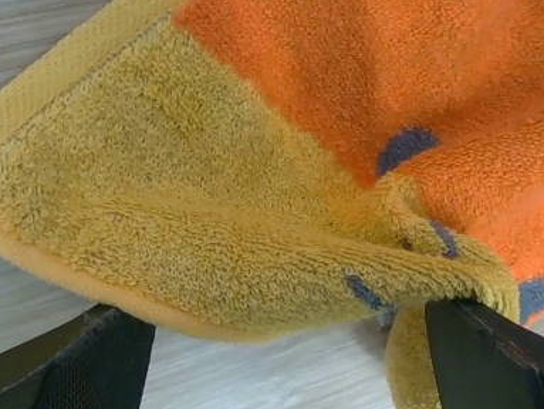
Do you think point (12, 20) or point (179, 348) is closer to the camera?
point (12, 20)

If I'm looking through this camera, how far away is point (378, 379)?
187 millimetres

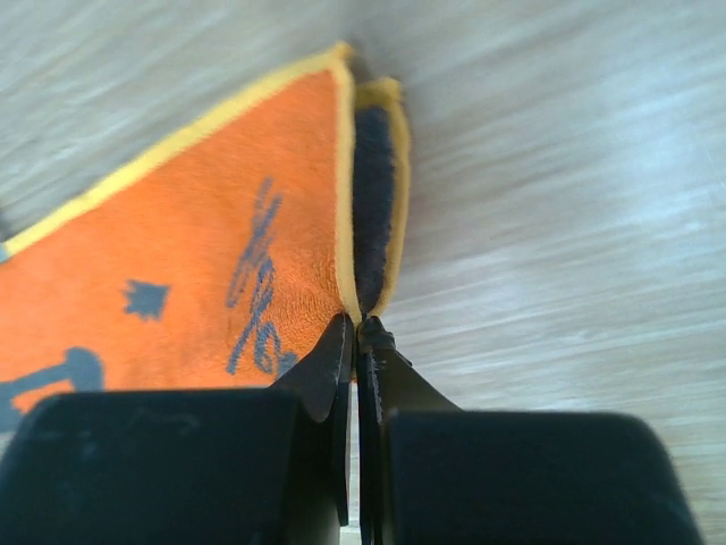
Do you think point (60, 425) or point (590, 142) is closer to the camera?
point (60, 425)

If I'm looking through this camera, how far away is point (28, 156)?
242 millimetres

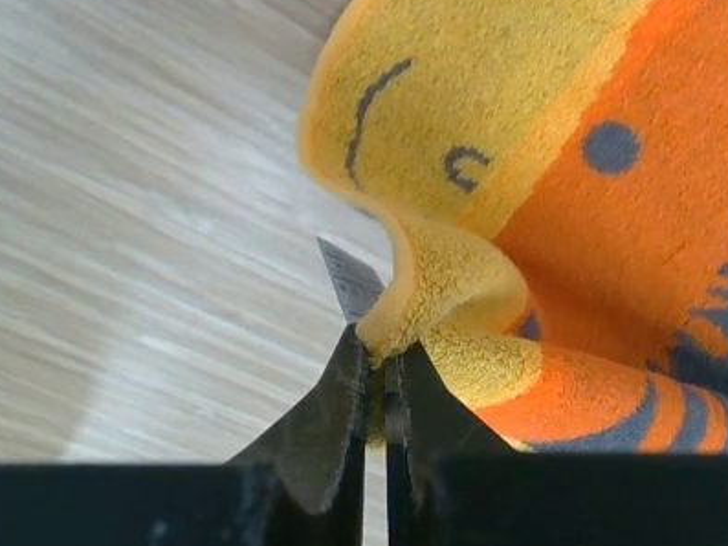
Do you think point (184, 35) or point (677, 374) is closer to the camera?
point (184, 35)

If I'm looking through this camera, how far away is point (129, 46)?
207 millimetres

